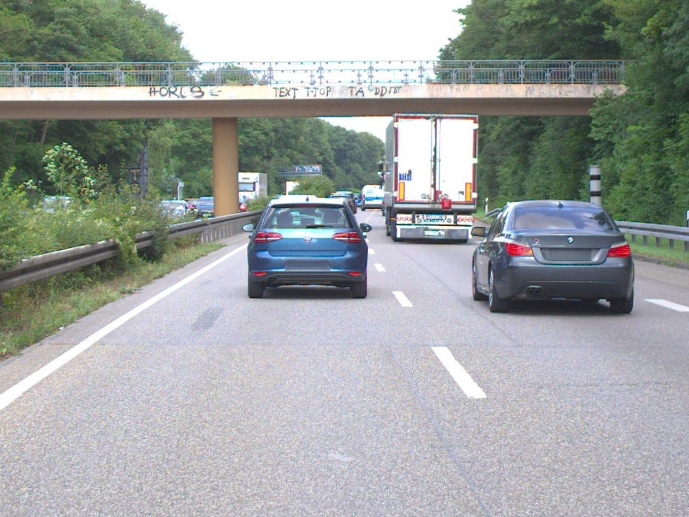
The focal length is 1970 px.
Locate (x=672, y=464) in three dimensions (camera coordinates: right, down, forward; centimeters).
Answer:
(188, 118, 1136)

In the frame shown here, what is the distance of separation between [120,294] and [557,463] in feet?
57.0

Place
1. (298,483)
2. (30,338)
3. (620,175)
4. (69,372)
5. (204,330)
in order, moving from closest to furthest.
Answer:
(298,483)
(69,372)
(30,338)
(204,330)
(620,175)

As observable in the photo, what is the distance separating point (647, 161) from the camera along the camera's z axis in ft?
229

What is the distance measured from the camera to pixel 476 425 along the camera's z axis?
13.2 m

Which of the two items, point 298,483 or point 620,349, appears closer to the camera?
point 298,483

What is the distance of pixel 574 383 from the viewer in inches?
640

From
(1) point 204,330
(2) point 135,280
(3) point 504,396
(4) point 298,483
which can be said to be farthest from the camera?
(2) point 135,280

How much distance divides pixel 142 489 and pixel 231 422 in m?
2.95

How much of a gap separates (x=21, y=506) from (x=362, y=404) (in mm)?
5209

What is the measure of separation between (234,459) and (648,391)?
17.4 feet

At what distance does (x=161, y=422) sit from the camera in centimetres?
1314

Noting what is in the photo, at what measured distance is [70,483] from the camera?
34.0ft

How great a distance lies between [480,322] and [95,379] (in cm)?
845

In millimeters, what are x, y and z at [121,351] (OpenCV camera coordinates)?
(-2150, 893, 18978)

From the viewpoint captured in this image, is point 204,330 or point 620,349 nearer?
point 620,349

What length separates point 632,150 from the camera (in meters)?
77.4

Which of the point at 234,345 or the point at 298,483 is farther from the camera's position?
the point at 234,345

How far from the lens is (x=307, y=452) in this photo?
11638 millimetres

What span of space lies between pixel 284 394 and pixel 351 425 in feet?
6.73

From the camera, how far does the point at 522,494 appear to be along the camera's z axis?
10.2 m

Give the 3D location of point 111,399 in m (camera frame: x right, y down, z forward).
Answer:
(-1.72, 1.03, 14.52)

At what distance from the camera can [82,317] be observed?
22886 mm
